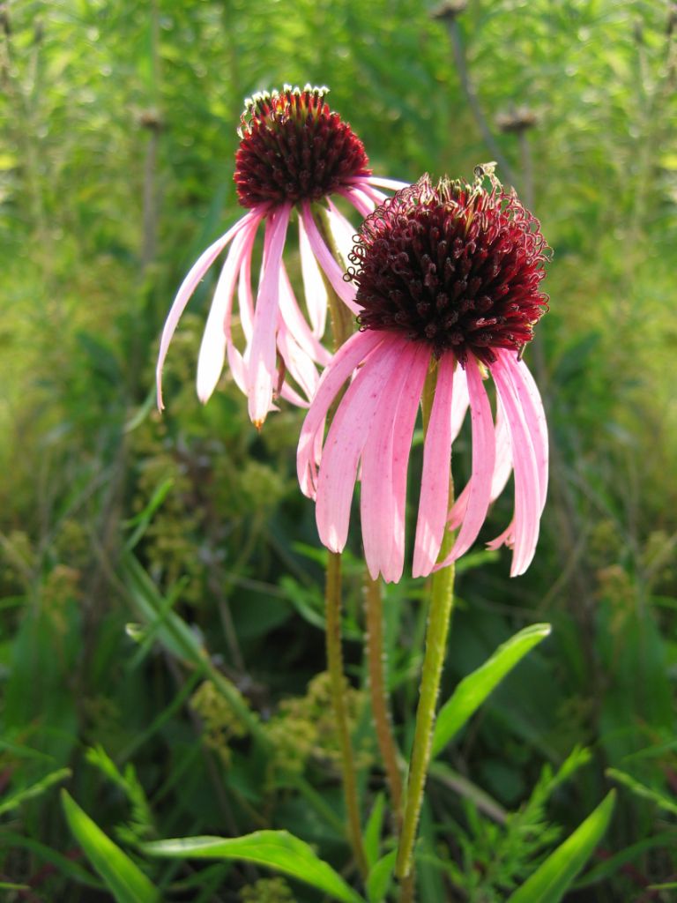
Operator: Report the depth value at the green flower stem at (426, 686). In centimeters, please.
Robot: approximately 22.7 cm
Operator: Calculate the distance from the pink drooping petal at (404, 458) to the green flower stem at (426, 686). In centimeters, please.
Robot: approximately 4.2 cm
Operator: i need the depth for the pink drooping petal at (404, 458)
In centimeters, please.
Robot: approximately 21.1 cm
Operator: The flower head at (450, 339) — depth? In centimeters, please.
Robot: approximately 21.6 cm
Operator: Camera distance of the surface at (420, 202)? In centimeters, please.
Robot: approximately 23.0 cm
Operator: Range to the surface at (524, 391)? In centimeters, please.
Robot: approximately 22.0 cm
